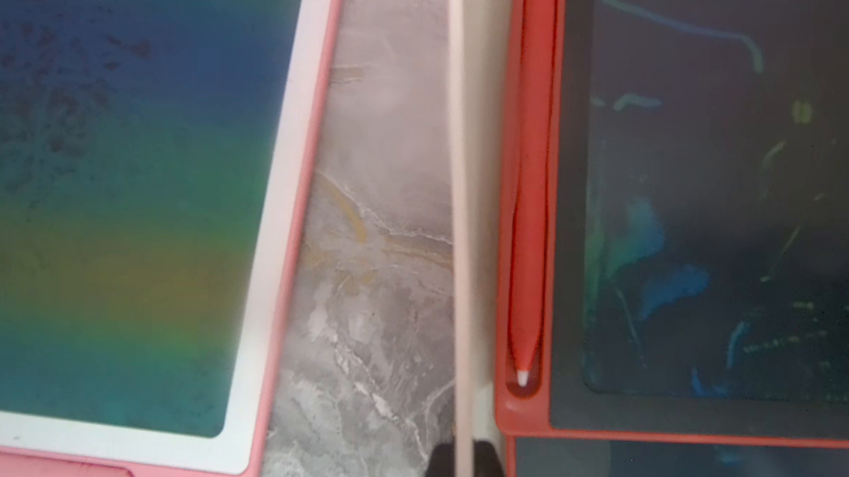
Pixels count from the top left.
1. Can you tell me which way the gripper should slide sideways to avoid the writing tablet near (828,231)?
Left
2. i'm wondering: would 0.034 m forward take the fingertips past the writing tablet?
No
